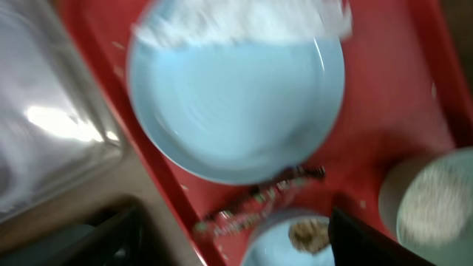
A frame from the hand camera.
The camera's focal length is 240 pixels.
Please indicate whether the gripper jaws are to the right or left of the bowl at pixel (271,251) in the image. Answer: left
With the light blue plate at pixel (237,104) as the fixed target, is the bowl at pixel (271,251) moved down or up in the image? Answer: up
